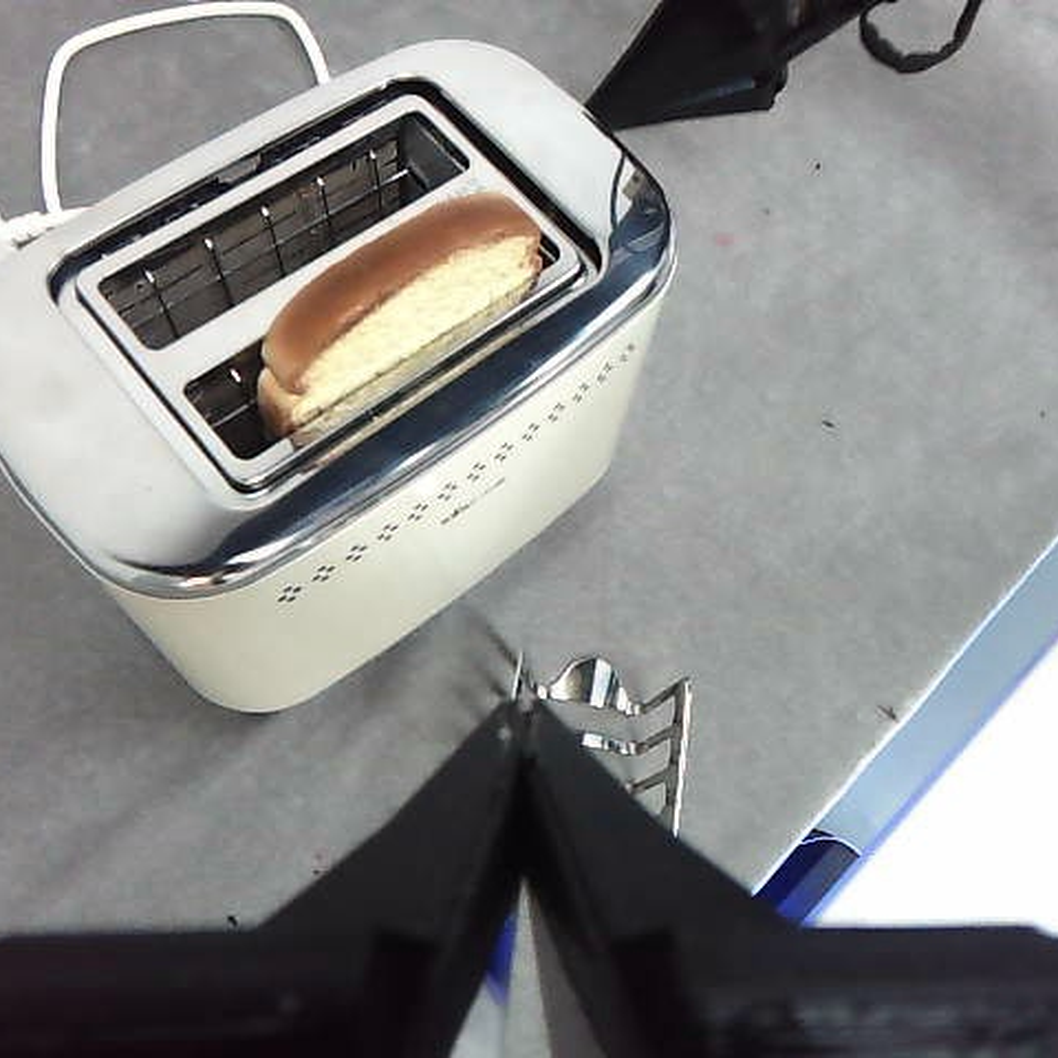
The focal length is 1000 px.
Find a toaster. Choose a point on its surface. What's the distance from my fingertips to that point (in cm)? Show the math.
Where the fingertips would meet: pixel (520, 732), depth ≈ 13.3 cm
Toaster: pixel (272, 560), depth ≈ 31.5 cm
Ahead = object depth − fingertip depth = 31.5 − 13.3 = 18.2 cm
Right of the fingertips ≈ -7.8 cm
Down from the fingertips ≈ -1.7 cm
Straight-line distance = √(ahead² + right² + down²) = √(18.2² + (-7.8)² + (-1.7)²) = 19.9 cm
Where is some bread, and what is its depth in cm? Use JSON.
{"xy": [452, 265], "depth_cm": 31.7}
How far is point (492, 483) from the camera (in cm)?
39.0
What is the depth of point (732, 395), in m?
0.562
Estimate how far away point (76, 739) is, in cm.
46.0
